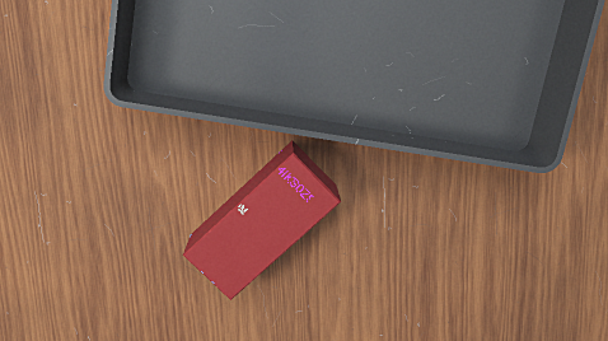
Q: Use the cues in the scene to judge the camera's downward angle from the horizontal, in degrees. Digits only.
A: 74
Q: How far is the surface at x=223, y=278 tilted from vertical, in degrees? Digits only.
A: 90
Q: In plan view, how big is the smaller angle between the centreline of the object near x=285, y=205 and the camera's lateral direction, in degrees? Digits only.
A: 43
